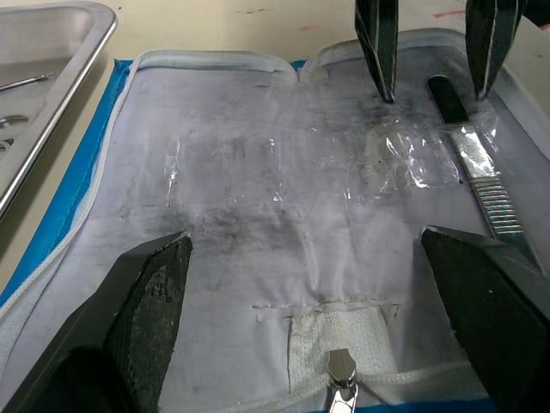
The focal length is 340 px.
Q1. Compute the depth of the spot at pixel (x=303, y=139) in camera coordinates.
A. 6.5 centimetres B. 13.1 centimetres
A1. B

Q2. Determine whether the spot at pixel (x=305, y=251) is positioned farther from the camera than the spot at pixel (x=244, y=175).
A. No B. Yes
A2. A

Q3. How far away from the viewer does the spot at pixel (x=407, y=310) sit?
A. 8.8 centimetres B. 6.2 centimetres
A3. A

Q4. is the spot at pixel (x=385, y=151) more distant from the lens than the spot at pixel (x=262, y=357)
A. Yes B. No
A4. A

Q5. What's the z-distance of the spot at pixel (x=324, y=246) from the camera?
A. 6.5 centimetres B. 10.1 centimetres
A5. B

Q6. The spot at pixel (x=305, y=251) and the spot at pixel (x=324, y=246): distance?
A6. 0.6 centimetres

